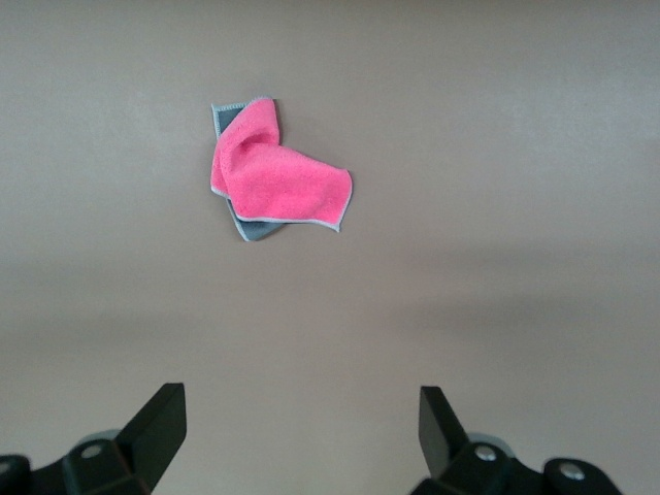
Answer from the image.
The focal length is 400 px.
**I want to know how far the surface at (621, 255) is from the surface at (157, 372).**
Measured point to point, the surface at (621, 255) and the surface at (157, 372) are 678 mm apart.

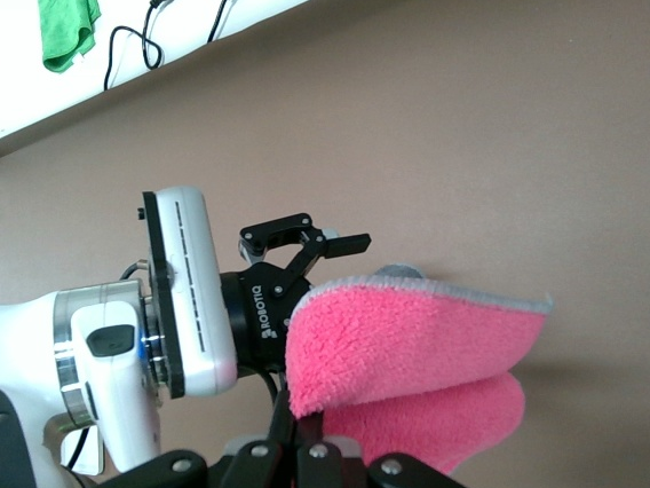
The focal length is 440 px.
**I want to know how far the surface at (532, 92) is from the surface at (421, 473).**
Measured point to point, the surface at (532, 92) and the surface at (421, 473) are 452 mm apart.

